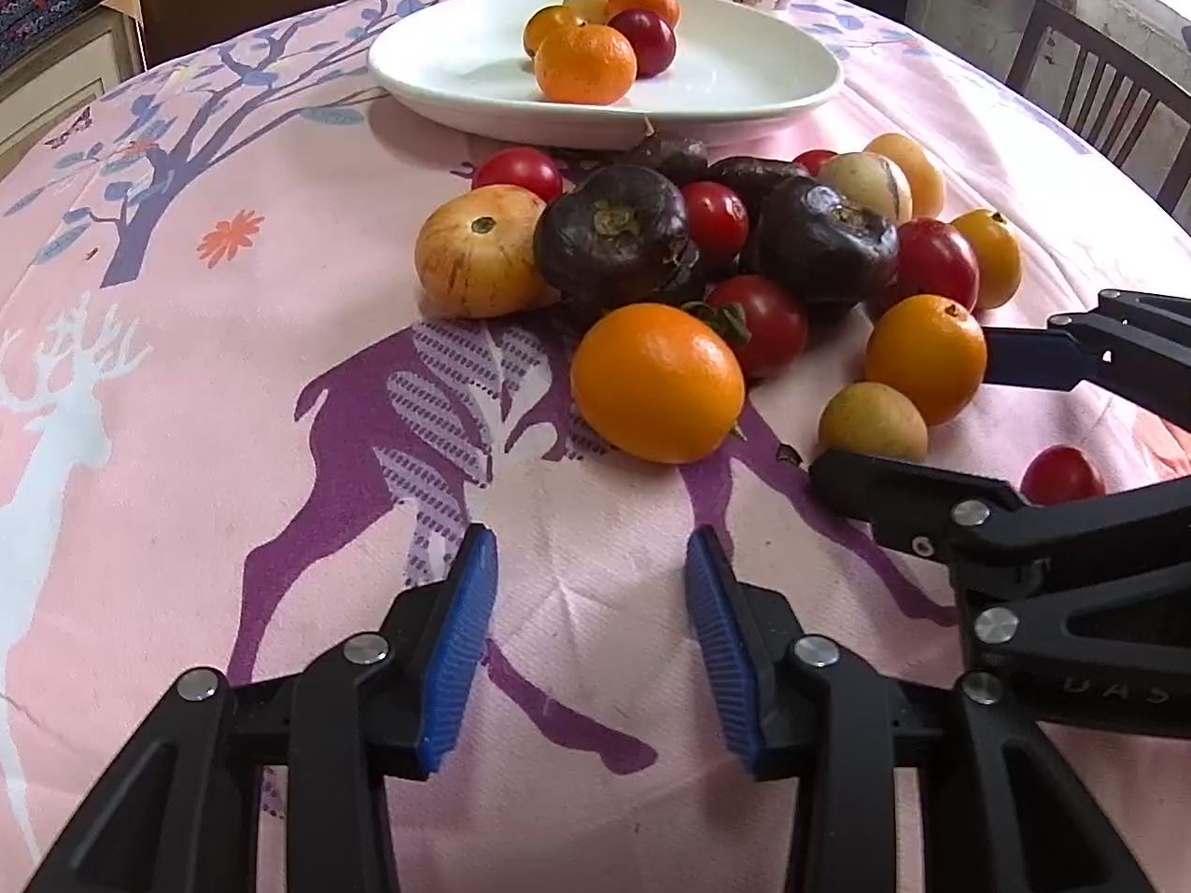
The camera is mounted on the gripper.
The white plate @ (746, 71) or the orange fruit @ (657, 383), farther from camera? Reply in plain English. The white plate.
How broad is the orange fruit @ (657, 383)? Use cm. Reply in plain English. Something like 4.0 cm.
